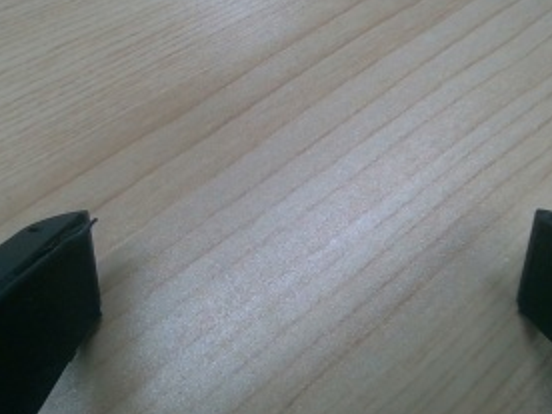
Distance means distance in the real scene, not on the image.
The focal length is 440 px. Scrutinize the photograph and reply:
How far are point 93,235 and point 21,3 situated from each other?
90mm

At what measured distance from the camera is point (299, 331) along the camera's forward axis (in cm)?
9.5

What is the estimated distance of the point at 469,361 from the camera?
0.093 meters

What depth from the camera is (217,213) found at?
0.106 metres

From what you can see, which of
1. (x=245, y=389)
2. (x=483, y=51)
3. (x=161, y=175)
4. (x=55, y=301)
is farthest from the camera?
(x=483, y=51)

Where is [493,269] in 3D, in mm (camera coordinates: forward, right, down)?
(102, 50, 14)

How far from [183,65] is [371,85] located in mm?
55

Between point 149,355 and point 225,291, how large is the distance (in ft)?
0.069

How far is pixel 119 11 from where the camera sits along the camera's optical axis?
13.5 centimetres

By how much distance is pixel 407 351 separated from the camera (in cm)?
9.4

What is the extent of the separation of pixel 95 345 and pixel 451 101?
0.110 metres

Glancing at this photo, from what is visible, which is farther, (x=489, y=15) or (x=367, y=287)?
(x=489, y=15)

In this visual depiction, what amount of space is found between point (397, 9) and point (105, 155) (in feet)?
0.328

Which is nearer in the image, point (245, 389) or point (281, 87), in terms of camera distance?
point (245, 389)

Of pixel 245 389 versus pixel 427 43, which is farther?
pixel 427 43

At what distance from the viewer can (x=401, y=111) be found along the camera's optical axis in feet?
0.396

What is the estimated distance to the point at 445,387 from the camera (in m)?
0.091

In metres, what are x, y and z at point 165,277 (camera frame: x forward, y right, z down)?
(0.099, -0.026, 0.016)

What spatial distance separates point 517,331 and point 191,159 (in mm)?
86

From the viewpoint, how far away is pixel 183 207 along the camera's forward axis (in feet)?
0.350

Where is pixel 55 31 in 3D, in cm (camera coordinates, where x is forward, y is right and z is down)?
(13.1, -6.9, -5.5)

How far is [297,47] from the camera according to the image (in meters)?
0.130

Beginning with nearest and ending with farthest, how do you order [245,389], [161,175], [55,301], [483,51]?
[55,301]
[245,389]
[161,175]
[483,51]
